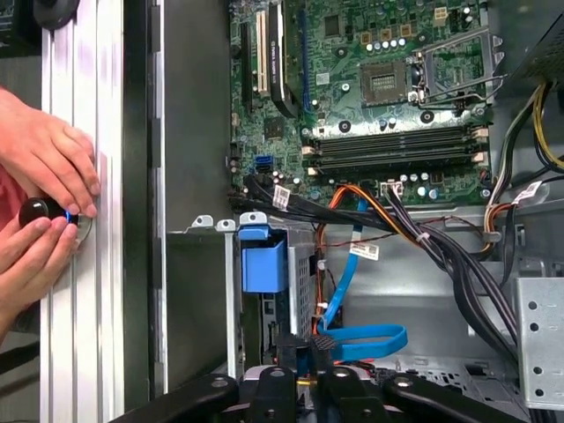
Along the camera's viewing axis, the table near <85, 79> is forty-seven centimetres out.
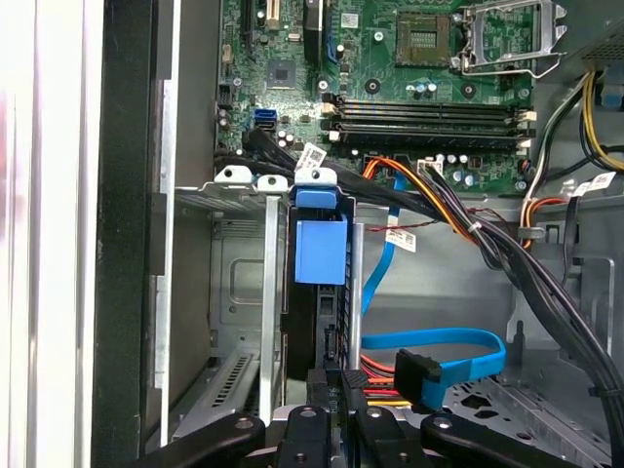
Along the camera's viewing axis, pixel <301, 305> is seventeen centimetres out.
